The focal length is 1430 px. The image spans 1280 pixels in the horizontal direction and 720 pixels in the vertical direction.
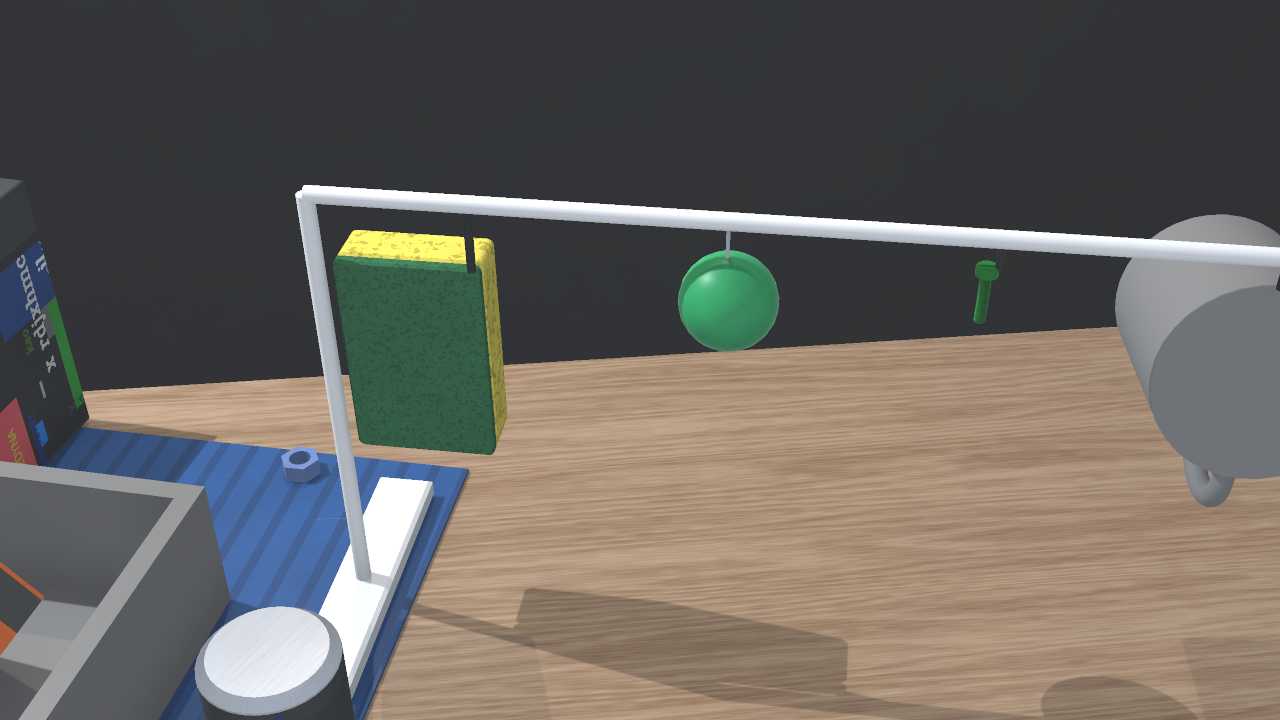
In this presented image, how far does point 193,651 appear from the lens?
696mm

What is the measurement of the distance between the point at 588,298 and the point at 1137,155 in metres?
0.464

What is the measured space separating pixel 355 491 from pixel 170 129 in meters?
0.487

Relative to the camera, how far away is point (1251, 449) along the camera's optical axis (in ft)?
1.945

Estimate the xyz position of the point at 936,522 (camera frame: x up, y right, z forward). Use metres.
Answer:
(-0.089, 0.163, 0.783)

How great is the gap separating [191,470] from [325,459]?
2.98 inches

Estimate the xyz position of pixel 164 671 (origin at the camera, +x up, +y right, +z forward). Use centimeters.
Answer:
(-14.6, -22.3, 66.8)

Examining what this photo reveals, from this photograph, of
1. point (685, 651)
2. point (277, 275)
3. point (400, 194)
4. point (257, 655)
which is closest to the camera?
point (257, 655)

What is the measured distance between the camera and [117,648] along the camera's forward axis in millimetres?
622

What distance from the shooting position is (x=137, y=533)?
2.301ft

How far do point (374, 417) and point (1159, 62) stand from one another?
74.4 centimetres

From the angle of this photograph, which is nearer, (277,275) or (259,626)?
(259,626)

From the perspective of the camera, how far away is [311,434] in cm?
84.9

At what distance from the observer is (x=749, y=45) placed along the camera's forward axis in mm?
1073

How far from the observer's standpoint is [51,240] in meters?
1.105

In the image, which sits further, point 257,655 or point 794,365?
point 794,365

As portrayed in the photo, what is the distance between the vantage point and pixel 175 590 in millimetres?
670
